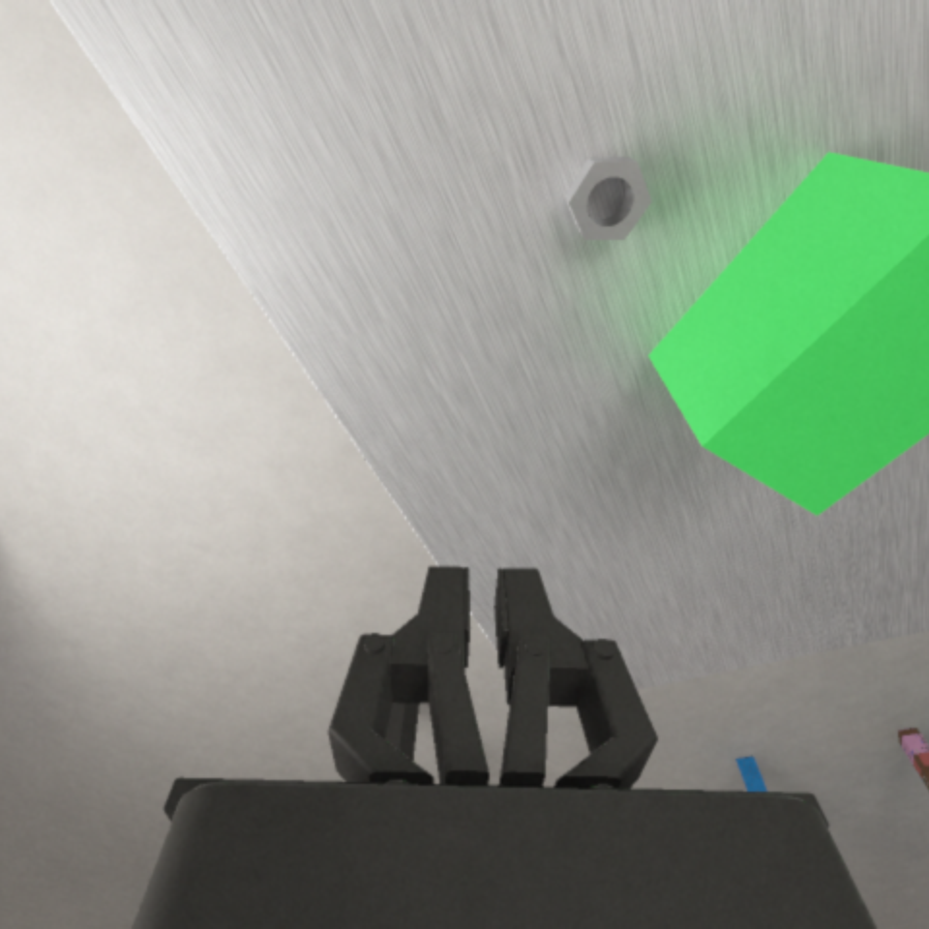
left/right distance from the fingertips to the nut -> Right 0.055 m.
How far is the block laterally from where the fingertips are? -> Right 0.109 m.
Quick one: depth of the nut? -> 0.200 m.
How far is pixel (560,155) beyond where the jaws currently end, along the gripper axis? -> 0.130 m.
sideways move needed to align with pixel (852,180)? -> Right 0.121 m.
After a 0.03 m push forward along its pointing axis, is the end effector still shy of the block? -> Yes.
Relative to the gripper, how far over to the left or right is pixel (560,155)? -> Right 0.030 m.
